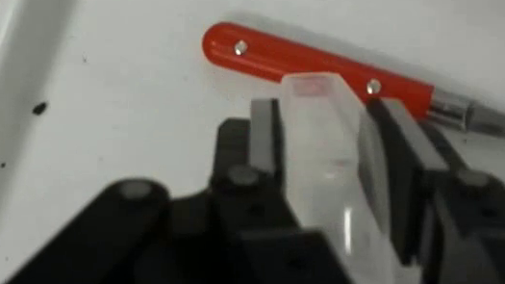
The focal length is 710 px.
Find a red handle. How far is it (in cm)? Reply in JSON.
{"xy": [242, 49], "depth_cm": 25.9}
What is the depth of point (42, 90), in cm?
29.5
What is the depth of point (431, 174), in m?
0.132
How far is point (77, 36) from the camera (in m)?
0.292
